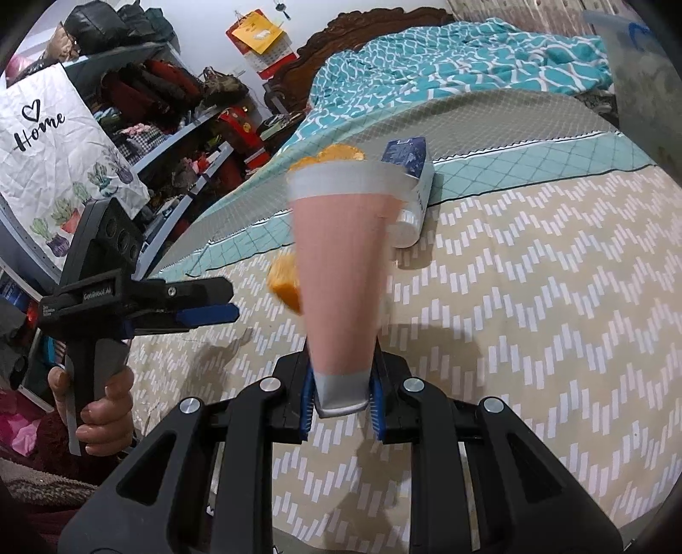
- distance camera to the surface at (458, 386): 12.7cm
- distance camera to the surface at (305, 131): 82.4cm
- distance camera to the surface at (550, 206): 16.3cm
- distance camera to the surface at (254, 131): 192.1cm
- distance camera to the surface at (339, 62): 148.0cm
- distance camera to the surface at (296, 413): 7.1cm
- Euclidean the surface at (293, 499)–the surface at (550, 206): 29.2cm
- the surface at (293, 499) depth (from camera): 12.1cm
